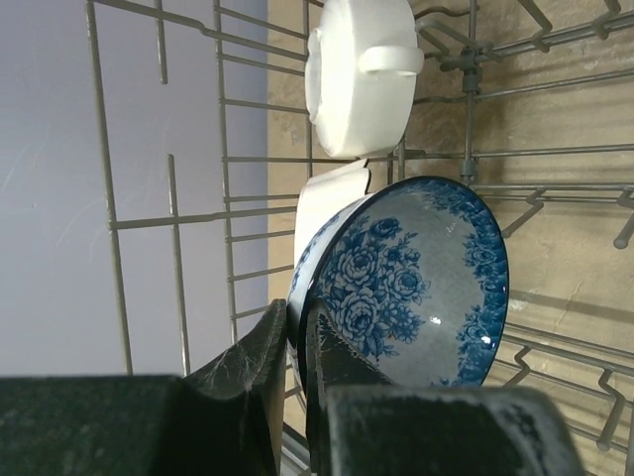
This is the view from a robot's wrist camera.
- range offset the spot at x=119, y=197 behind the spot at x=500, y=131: 13 cm
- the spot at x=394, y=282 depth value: 19 cm
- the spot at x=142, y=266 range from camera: 44 cm
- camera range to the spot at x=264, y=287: 55 cm
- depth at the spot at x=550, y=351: 27 cm
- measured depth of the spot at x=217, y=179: 49 cm
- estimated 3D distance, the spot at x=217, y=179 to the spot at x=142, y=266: 14 cm
